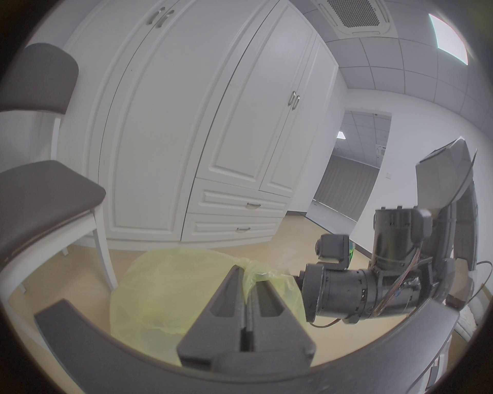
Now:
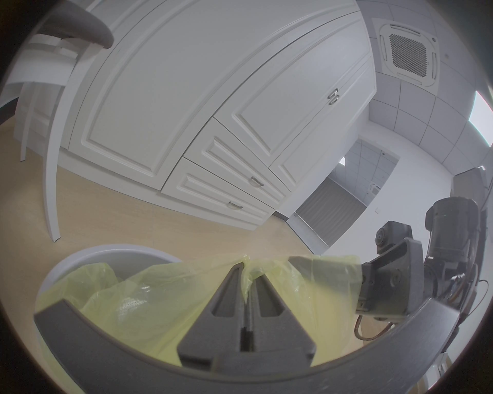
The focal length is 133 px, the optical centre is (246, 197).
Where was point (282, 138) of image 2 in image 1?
[260, 162]
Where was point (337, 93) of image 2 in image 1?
[296, 94]
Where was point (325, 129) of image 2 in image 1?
[299, 132]
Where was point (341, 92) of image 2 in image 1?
[300, 91]
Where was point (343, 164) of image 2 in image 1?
[343, 138]
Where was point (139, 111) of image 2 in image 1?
[142, 196]
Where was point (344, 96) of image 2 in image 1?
[305, 92]
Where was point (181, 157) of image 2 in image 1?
[185, 213]
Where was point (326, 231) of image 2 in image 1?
[352, 207]
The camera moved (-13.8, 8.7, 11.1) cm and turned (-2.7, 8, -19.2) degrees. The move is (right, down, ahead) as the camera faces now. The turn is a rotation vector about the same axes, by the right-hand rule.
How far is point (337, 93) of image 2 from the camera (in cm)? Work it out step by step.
In image 1: (296, 94)
Lens distortion: too large to triangulate
Estimated depth ≈ 57.2 cm
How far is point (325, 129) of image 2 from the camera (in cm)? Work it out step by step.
In image 1: (299, 132)
Lens distortion: too large to triangulate
Estimated depth ≈ 72.7 cm
